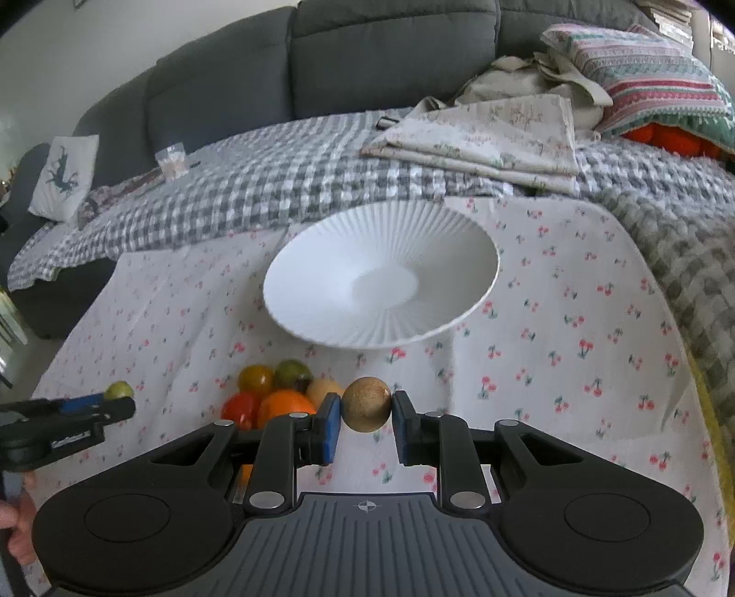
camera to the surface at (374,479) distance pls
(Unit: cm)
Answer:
20.1 centimetres
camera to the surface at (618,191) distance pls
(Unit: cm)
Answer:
31.6 centimetres
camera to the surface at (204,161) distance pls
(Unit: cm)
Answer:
70.5 centimetres
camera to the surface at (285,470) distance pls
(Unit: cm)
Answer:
6.7 centimetres
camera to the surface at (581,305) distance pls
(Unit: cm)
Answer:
25.4 centimetres
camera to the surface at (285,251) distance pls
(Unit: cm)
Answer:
34.3 centimetres
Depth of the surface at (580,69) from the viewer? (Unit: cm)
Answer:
40.9 centimetres
